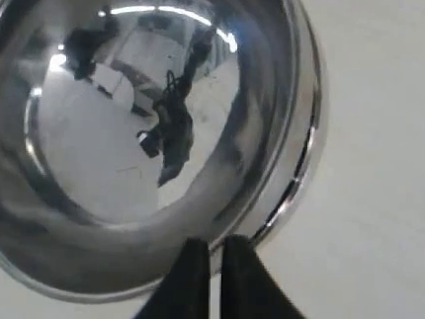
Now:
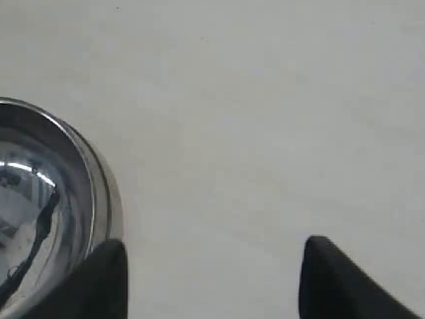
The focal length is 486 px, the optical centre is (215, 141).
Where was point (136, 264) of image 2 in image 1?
[317, 161]
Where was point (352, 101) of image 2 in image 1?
out of view
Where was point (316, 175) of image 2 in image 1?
out of view
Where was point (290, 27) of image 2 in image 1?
out of view
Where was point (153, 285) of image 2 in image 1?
[340, 194]
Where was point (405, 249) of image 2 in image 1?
out of view
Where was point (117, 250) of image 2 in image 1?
on the gripper
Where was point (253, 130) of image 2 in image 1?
out of view
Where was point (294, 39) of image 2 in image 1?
out of view
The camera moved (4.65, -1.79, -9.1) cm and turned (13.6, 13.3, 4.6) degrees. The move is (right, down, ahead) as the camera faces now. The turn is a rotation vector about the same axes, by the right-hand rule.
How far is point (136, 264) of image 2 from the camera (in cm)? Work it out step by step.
Same point in image 1: (317, 161)
Lens distortion: small
With the camera's turn undone = (317, 161) rotated by (-13.6, -13.3, -4.6) degrees = (210, 275)
Parallax in x = 210 - 136 = 74 px
Pixels from centre = 210 - 215 = -5 px
Depth = (focal length · move right - pixels from centre · move ahead) / parallax = (486 · 4.65 - (-5) · (-9.1)) / 74 = (2259.9 - 45.5) / 74 = 2214.4 / 74 = 29.9 cm
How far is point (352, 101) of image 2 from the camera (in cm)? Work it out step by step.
Same point in image 1: out of view, so can't triangulate
Estimated depth ≈ 31.6 cm
